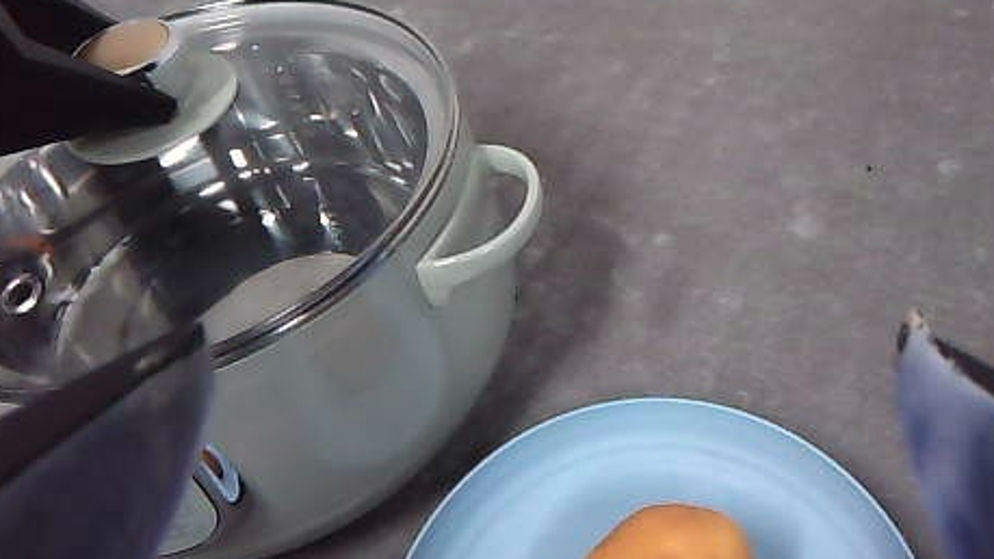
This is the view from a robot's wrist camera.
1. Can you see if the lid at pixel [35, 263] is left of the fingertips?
Yes.
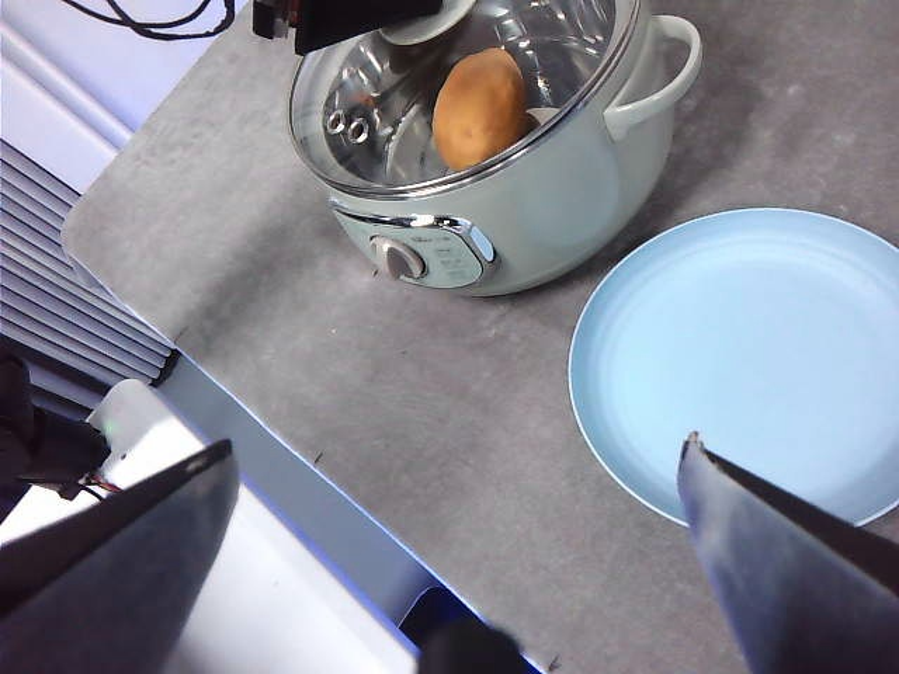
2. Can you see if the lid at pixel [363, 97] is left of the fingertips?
Yes.
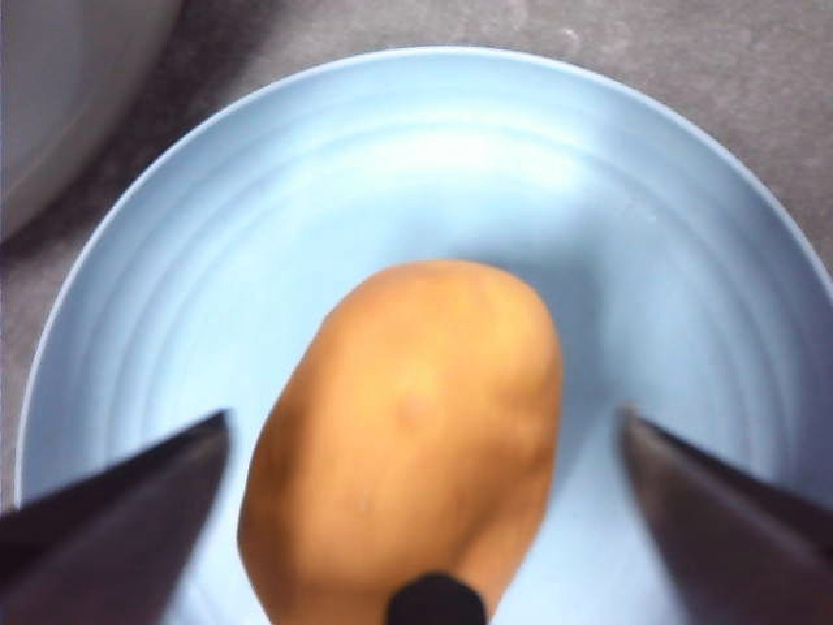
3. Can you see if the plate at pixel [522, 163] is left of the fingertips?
No.
